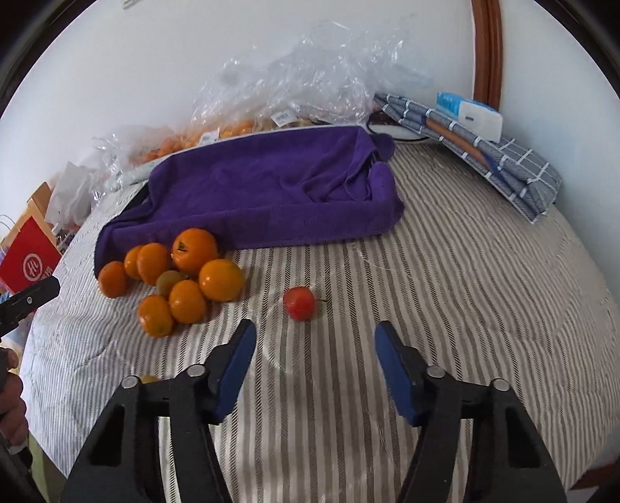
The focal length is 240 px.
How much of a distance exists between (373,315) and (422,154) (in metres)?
0.29

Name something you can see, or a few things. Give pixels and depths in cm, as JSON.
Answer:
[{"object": "small red fruit", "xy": [298, 303], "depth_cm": 15.3}, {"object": "fuzzy purple towel", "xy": [271, 194], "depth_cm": 25.6}, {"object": "striped bed", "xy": [465, 310], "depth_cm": 15.0}]

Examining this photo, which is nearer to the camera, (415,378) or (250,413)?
(415,378)

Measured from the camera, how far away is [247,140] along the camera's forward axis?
12.86 inches

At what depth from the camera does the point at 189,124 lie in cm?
41.6

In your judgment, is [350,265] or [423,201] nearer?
[350,265]

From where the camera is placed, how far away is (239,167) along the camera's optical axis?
1.032 feet

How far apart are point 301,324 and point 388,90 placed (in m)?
0.37

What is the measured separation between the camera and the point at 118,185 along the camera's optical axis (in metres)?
0.36

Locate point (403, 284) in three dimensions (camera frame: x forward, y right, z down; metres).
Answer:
(0.172, 0.067, 0.016)

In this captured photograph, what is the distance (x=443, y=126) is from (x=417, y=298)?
0.26 metres

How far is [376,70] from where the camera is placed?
25.7 centimetres

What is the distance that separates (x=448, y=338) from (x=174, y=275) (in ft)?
0.70

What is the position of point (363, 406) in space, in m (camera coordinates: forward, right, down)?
(0.119, 0.028, 0.083)

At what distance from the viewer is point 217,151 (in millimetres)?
333

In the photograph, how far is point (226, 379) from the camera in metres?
0.07

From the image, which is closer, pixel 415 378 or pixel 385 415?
pixel 415 378

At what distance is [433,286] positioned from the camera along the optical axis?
16.7cm
